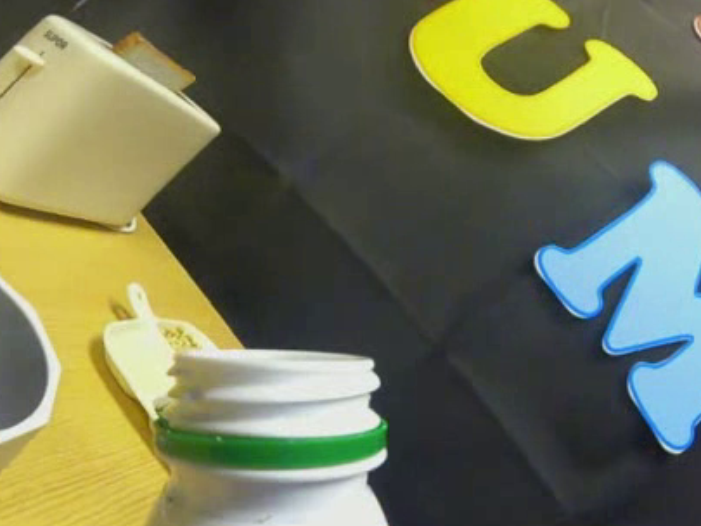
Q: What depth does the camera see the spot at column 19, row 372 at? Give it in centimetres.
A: 13.8
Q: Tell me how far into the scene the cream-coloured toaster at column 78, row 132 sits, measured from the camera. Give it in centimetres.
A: 41.8
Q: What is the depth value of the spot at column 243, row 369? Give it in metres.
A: 0.083
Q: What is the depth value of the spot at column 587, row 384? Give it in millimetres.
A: 680
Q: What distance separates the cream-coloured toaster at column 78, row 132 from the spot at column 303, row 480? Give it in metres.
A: 0.432
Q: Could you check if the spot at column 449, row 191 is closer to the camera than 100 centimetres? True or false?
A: True
